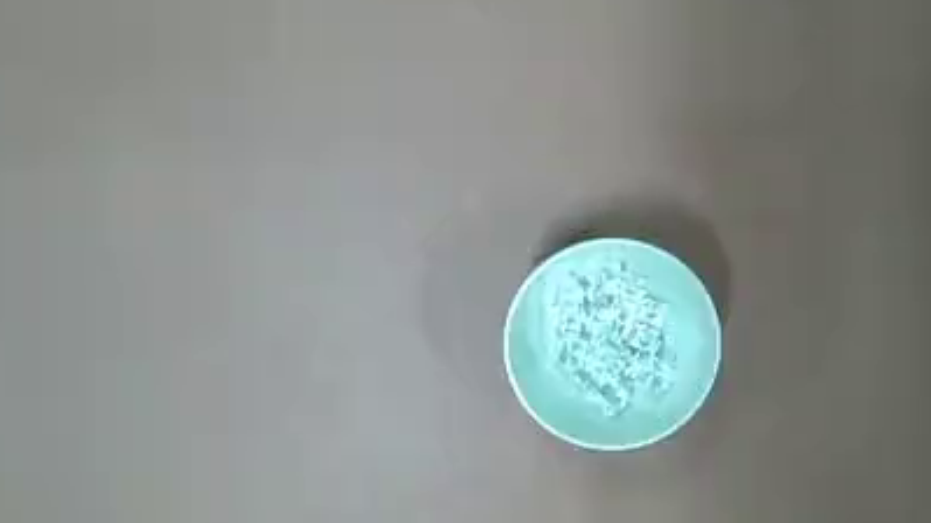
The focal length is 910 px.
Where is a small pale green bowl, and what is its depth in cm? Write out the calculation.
Position in the image: (556, 405)
Edge pixels: (505, 344), (719, 344)
Size in pixels = 719 - 505 = 214 px
True size ~ 13.6 cm
Distance from the camera = focal length * true size / size in pixels = 910 * 13.6 / 214 = 57.8 cm
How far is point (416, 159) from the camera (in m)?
0.600
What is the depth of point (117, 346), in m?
0.619
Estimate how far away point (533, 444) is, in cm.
62.6
